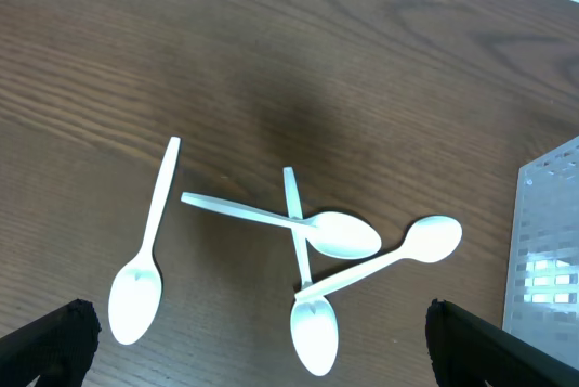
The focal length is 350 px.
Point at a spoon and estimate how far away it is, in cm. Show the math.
Position in the image: (136, 287)
Edge pixels: (123, 344), (174, 137)
Apparent span = √((174 − 123)² + (344 − 137)²) = 213 px
Real span ≈ 17.1 cm
Depth = focal length × real span / apparent span = 350 × 17.1 / 213 = 28.1 cm
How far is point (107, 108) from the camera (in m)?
0.312
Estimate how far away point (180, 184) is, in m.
0.300
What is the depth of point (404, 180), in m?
0.325
